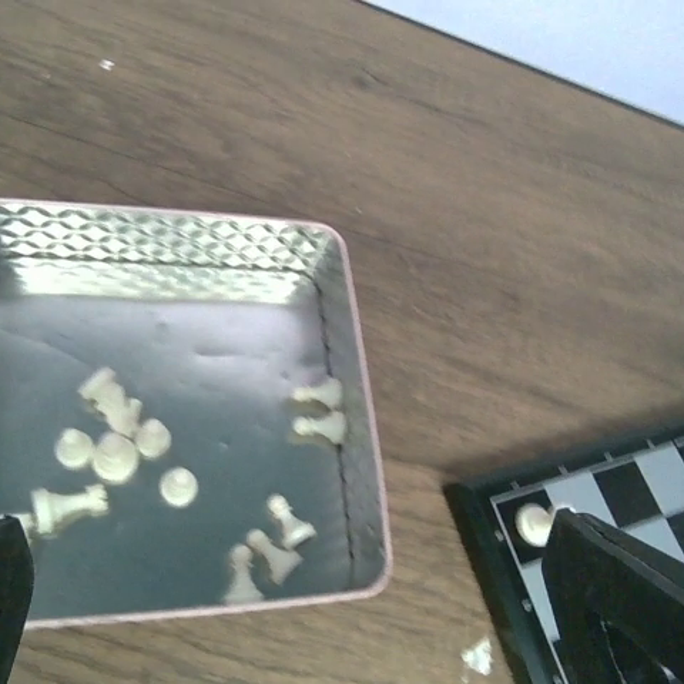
* **gripper tip distance to the cream-white pawn at (56, 509):** 16.4 centimeters
* **finger alignment to the white chessman at (284, 562):** left: 0.1 centimeters, down: 11.3 centimeters
* **approach-axis distance from fingertips to the white chessman at (284, 562):** 10.6 centimeters
* **the board at (660, 485) offset from the jaw tips along pointing direction:** 16.8 centimeters
